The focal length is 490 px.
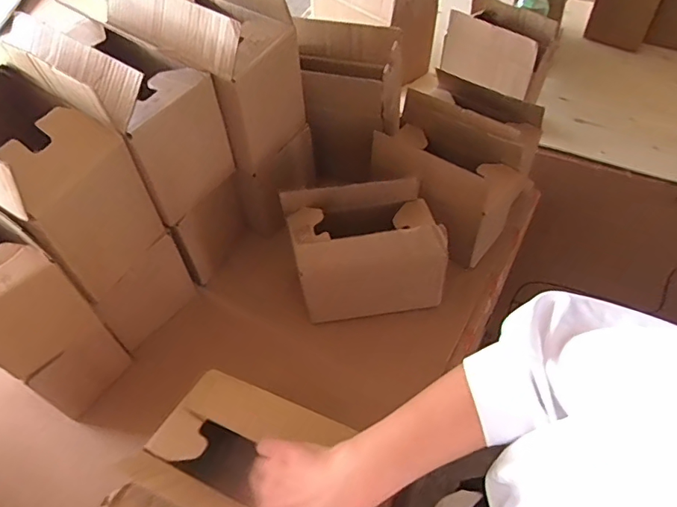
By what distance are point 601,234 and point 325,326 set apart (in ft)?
2.214

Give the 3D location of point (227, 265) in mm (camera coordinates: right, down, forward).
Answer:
(-179, 20, 786)

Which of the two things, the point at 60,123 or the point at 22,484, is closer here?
the point at 60,123

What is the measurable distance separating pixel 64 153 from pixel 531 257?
3.204 ft

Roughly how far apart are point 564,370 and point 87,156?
19.57 inches

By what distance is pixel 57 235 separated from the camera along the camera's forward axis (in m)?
0.496

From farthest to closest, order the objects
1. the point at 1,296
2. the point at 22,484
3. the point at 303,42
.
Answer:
the point at 303,42, the point at 22,484, the point at 1,296

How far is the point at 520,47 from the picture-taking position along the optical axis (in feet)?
2.801

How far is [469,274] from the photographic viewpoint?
0.765m

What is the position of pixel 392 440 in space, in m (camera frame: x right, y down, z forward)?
(0.046, 0.157, 0.410)

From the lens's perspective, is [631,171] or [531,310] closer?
[531,310]

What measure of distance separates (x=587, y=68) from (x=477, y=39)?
0.397 meters

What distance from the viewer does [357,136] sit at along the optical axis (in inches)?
32.19

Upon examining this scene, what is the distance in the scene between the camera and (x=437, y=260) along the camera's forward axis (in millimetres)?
637

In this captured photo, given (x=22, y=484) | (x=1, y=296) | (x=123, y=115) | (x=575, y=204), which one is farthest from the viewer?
(x=575, y=204)

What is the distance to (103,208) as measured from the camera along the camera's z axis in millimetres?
539

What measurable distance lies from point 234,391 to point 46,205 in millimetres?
267

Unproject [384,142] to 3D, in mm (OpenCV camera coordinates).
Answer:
(67, -159, 700)

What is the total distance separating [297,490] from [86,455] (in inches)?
15.19

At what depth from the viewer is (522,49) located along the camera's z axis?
849 millimetres

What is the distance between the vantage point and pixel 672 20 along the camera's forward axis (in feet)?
3.627

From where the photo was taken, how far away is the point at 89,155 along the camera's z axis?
51.2 cm

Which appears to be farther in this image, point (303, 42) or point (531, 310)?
point (303, 42)
